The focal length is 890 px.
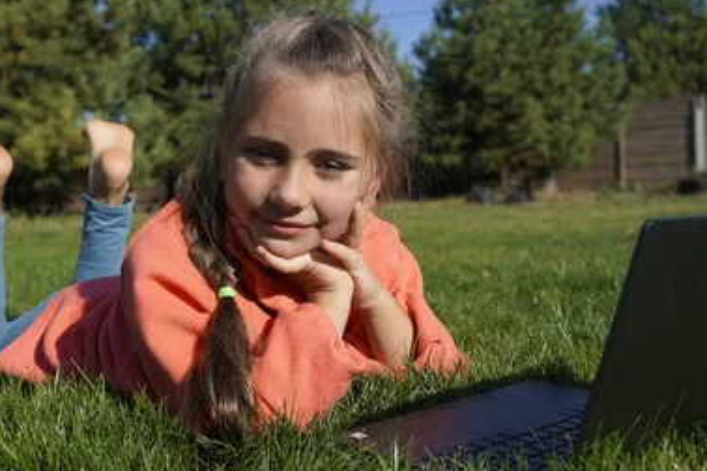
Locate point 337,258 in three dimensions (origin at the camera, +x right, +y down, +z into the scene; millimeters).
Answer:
(-40, 58, 2195)

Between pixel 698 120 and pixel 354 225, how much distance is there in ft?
70.5

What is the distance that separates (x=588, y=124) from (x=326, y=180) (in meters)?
21.5

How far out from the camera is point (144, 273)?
2.01 meters

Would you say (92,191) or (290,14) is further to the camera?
(92,191)

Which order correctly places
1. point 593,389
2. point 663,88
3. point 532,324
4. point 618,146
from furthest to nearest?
1. point 663,88
2. point 618,146
3. point 532,324
4. point 593,389

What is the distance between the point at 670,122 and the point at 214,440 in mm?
22513

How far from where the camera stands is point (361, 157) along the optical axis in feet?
6.95

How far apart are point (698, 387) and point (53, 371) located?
1757mm

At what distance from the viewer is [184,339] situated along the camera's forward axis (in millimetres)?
1992

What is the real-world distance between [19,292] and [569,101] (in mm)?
19078

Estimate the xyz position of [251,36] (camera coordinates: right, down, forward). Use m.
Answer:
(-0.27, -0.52, 2.34)

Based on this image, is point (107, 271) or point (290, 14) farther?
point (107, 271)

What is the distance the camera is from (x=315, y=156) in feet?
6.66

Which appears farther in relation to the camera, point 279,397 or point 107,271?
point 107,271

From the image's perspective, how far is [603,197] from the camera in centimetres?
2072

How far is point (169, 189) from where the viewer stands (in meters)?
18.5

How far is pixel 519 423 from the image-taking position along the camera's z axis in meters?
1.99

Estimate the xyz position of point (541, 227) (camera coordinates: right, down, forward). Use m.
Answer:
(2.28, -0.10, 11.03)

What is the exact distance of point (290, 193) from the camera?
198 centimetres

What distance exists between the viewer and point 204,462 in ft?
5.98

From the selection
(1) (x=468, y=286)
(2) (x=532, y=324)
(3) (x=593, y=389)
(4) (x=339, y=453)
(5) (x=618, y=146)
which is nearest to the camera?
(3) (x=593, y=389)

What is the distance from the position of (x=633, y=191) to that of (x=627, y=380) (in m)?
21.5
